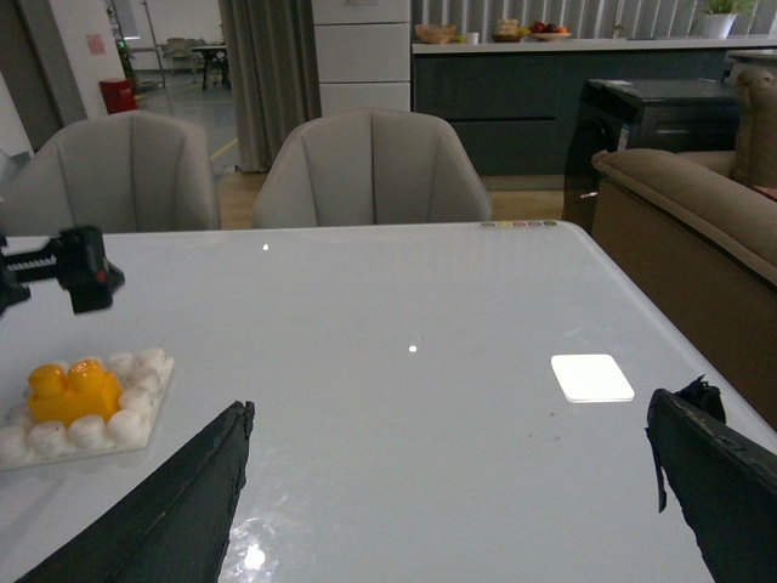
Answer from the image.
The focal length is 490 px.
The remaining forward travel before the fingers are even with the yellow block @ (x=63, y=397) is 247 mm.
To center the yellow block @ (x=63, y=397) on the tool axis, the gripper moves 298 mm to the left and 221 mm down.
